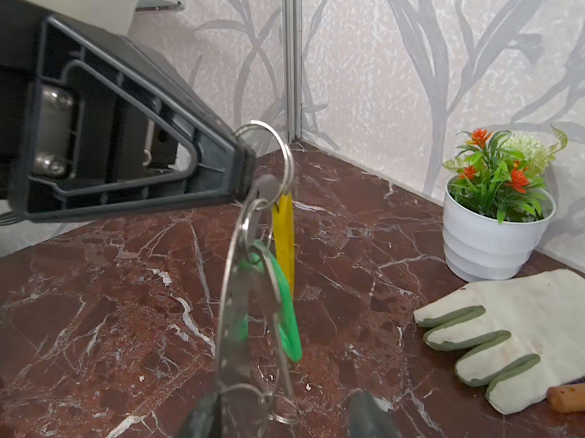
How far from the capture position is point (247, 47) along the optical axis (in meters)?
0.823

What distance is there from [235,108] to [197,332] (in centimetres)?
54.3

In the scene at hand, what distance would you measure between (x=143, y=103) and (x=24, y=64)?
0.139 feet

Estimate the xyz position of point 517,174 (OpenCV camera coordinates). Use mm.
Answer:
(265, -50, 452)

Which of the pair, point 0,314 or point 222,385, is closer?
point 222,385

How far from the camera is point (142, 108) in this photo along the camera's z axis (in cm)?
11.1

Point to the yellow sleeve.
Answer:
[284, 240]

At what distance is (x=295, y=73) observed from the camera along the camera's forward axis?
2.991ft

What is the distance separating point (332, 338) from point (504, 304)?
217 millimetres

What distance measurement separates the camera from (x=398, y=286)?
1.779ft

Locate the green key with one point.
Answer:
[288, 320]

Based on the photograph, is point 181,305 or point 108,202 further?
point 181,305

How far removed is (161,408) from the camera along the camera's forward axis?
40.6 centimetres

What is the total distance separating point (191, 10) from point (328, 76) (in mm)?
324

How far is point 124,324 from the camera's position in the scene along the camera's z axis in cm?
49.6

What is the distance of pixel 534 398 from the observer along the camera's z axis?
0.403 meters

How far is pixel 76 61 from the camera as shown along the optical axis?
11.2 centimetres

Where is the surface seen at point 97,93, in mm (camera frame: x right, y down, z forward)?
(-66, -40, 123)

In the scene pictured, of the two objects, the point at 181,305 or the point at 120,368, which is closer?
the point at 120,368
